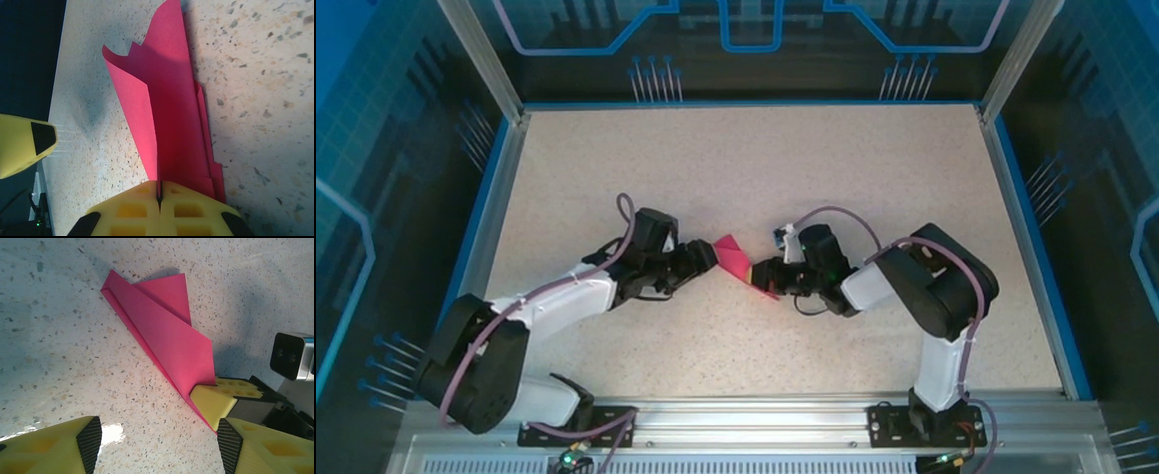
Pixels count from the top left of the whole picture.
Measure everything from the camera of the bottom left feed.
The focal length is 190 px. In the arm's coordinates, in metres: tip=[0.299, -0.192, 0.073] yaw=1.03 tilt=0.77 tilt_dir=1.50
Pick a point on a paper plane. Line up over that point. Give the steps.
Paper plane: at (167, 337)
Spot straight below the gripper: (104, 392)
Gap right in the picture ≈ 0.049 m
Gap up in the picture ≈ 0.040 m
Picture right, in the arm's axes = (cos(yaw), sin(yaw)) = (cos(1.03), sin(1.03)) = (0.515, 0.857)
Picture up, in the arm's axes = (-sin(yaw), cos(yaw)) = (-0.857, 0.515)
Move = gap right × picture right + gap up × picture up = 0.049 × (0.515, 0.857) + 0.040 × (-0.857, 0.515) = (-0.009, 0.063) m
Target = tip + move = (0.299, -0.192) + (-0.009, 0.063) = (0.290, -0.129) m
Distance to move = √((-0.009)² + 0.063²) = 0.064 m
Lined up to begin with (within 0.02 m)? 0.064 ≥ 0.02, so no
